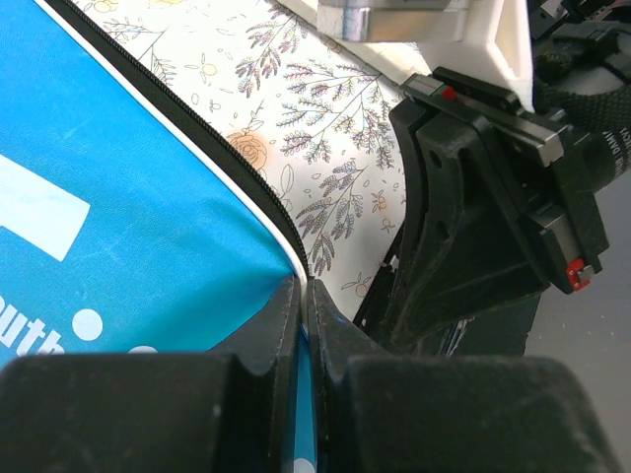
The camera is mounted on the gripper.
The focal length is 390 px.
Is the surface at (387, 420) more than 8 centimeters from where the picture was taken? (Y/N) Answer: N
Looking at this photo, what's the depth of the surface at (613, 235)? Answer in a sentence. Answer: From where the picture was taken, the surface at (613, 235) is about 33.4 centimeters away.
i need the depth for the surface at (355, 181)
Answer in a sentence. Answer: The surface at (355, 181) appears at a camera distance of 26.9 centimeters.
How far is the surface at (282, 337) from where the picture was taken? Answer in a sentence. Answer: In this image, the depth of the surface at (282, 337) is roughly 9.1 centimeters.
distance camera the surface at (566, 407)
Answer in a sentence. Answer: From where the picture was taken, the surface at (566, 407) is about 3.1 centimeters away.
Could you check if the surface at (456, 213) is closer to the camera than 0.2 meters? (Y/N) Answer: Y
